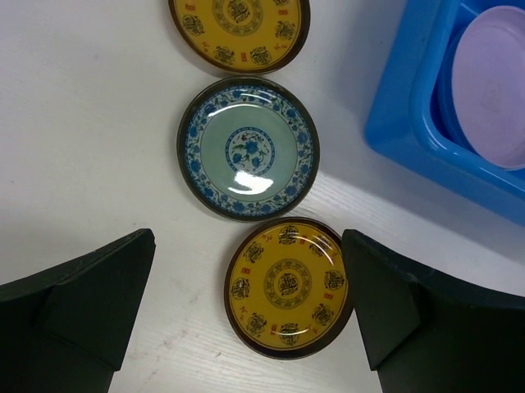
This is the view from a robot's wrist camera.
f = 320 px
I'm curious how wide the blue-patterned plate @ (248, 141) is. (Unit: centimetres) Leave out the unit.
14.8
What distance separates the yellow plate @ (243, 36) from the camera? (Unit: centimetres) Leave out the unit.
34.1
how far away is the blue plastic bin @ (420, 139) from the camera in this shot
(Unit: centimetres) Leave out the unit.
25.8
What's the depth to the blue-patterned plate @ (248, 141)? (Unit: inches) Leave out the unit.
13.4
